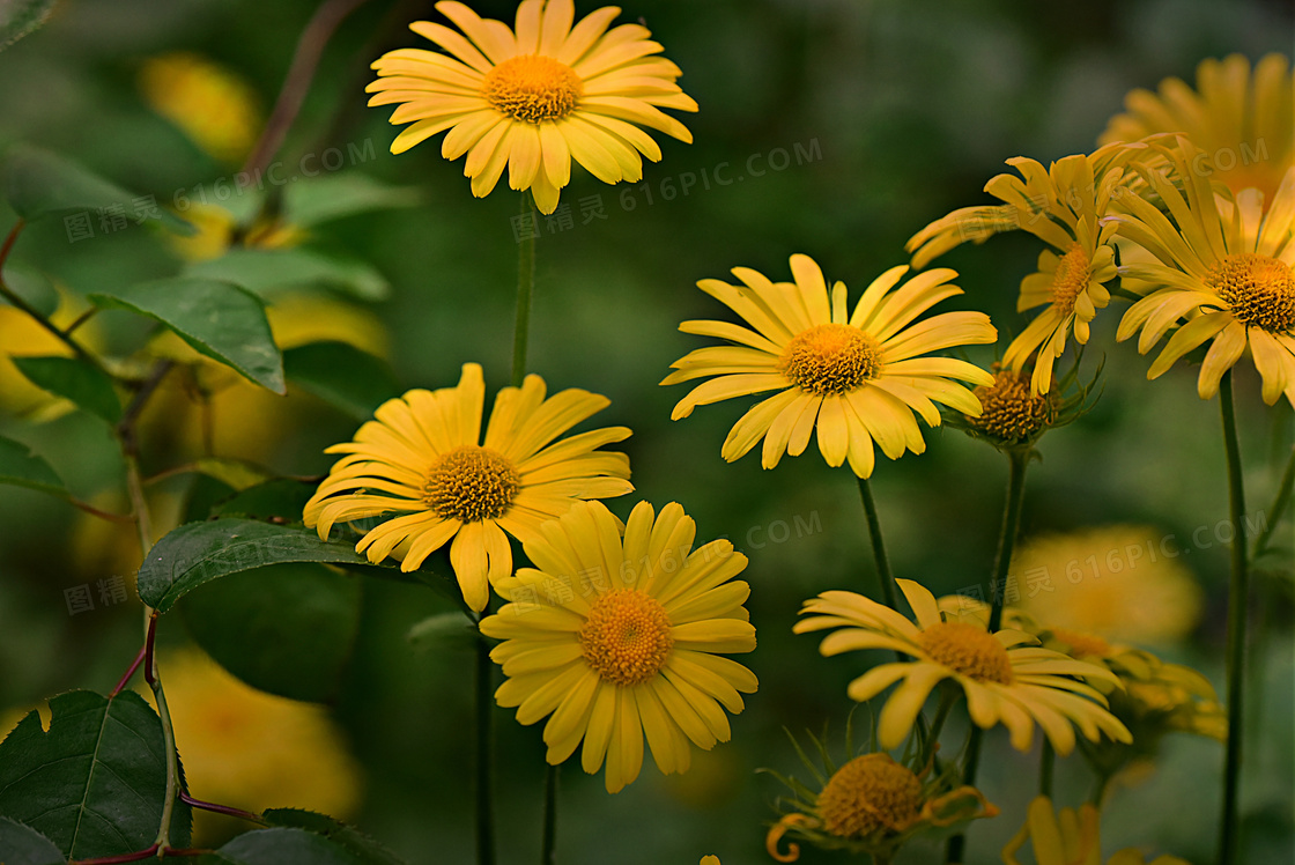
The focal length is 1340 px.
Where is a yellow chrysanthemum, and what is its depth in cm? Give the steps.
Pixel: (970, 666)
Edge pixels: (801, 619), (1129, 733)
Size in pixels = sqrt((1129 - 801)**2 + (733 - 619)**2) = 347 px
Real size ~ 5.0 cm
Depth = focal length * real size / size in pixels = 1340 * 5.0 / 347 = 19.3 cm
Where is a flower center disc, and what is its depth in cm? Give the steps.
Pixel: (870, 797)
Edge pixels: (819, 810), (920, 785)
Size in pixels = sqrt((920 - 819)**2 + (810 - 785)**2) = 104 px
Real size ~ 1.5 cm
Depth = focal length * real size / size in pixels = 1340 * 1.5 / 104 = 19.3 cm
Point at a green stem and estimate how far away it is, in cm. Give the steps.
Pixel: (524, 298)
Edge pixels: (518, 386), (528, 194)
Size in pixels = sqrt((528 - 518)**2 + (386 - 194)**2) = 192 px
Real size ~ 3.5 cm
Depth = focal length * real size / size in pixels = 1340 * 3.5 / 192 = 24.4 cm
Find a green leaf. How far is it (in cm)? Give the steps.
Pixel: (243, 554)
Edge pixels: (143, 562), (442, 581)
Size in pixels = sqrt((442 - 143)**2 + (581 - 562)**2) = 300 px
Real size ~ 4.8 cm
Depth = focal length * real size / size in pixels = 1340 * 4.8 / 300 = 21.4 cm
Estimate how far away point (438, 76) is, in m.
0.24
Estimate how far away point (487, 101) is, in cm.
23.5
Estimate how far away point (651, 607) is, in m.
0.21
